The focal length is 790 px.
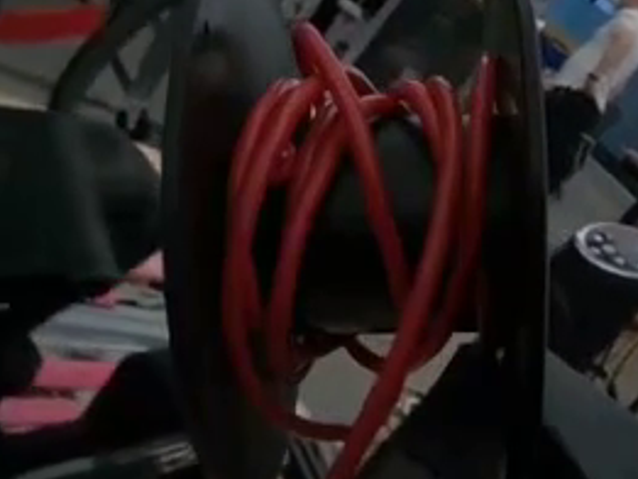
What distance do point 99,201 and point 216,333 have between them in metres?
0.054

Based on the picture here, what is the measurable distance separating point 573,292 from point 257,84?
0.883 metres

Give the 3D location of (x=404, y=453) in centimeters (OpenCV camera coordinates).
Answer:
(0.8, 1.9, 7.1)

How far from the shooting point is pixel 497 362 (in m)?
0.093

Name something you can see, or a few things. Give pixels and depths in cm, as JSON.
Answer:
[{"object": "black spool", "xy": [353, 216], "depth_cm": 11.3}]

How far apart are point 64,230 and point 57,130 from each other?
0.020 metres

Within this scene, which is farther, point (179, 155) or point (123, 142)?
point (123, 142)

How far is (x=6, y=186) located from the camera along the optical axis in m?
0.144

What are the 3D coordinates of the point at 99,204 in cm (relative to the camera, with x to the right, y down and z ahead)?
(-4.0, -0.7, 15.4)

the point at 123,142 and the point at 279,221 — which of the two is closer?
the point at 279,221

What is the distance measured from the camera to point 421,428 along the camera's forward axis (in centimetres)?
7.6

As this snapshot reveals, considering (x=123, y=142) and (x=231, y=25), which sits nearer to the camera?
(x=231, y=25)

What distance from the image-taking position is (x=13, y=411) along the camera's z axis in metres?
0.461

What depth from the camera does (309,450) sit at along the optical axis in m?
0.582

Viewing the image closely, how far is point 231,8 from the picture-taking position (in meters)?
0.119

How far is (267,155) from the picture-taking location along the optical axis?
11.4 cm

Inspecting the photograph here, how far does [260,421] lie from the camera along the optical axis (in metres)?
0.120

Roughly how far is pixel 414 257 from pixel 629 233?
3.198 feet
